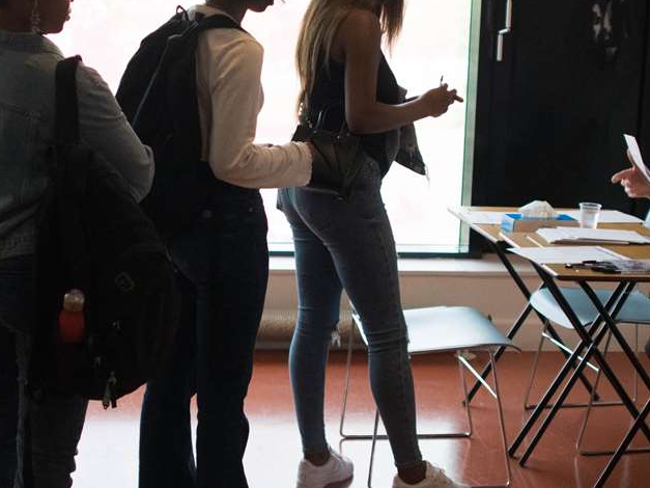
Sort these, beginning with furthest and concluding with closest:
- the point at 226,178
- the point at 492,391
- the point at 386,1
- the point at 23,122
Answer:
the point at 492,391 > the point at 386,1 > the point at 226,178 > the point at 23,122

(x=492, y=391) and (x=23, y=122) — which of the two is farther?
(x=492, y=391)

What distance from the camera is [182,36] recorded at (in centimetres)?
261

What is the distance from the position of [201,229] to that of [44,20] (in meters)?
0.61

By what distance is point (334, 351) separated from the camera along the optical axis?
516 centimetres

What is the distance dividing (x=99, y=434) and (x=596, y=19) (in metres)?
2.58

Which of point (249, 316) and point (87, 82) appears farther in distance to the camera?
point (249, 316)

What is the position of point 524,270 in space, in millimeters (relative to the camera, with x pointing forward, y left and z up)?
(5298, -790, -106)

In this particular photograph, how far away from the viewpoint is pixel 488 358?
5228 mm

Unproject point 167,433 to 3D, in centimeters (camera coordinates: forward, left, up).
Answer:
(297, 36, -43)

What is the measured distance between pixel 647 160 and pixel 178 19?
3.16 metres

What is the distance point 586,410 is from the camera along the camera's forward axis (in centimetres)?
447

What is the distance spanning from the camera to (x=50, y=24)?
7.37 ft

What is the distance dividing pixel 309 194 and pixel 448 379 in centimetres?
187

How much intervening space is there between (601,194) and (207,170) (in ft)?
9.86

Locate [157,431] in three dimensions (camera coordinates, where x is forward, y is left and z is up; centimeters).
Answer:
(295, 38, -43)

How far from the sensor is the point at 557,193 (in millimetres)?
5320

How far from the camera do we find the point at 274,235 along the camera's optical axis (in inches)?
218

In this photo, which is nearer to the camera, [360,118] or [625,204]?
[360,118]

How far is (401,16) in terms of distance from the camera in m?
3.15

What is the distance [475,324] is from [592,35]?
6.27ft

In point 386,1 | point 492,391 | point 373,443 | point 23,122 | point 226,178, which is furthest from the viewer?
point 492,391

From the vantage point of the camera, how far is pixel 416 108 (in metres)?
3.06
